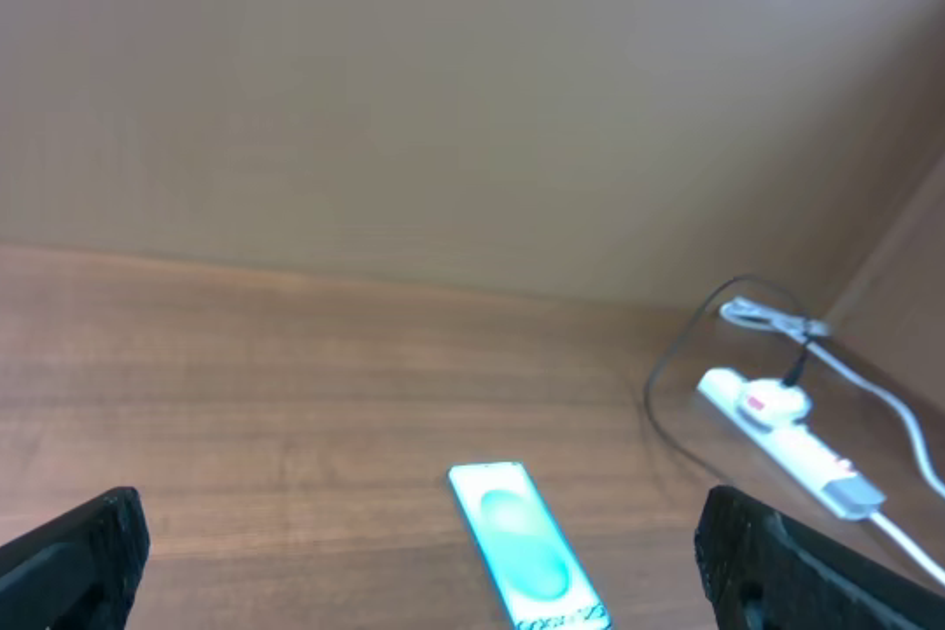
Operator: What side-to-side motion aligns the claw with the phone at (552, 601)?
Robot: Right 0.082 meters
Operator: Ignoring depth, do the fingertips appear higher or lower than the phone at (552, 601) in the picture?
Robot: Higher
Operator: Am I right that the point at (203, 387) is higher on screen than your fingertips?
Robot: Yes
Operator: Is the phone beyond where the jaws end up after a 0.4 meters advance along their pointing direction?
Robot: No
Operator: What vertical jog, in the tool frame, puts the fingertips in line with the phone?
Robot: Down 0.258 meters
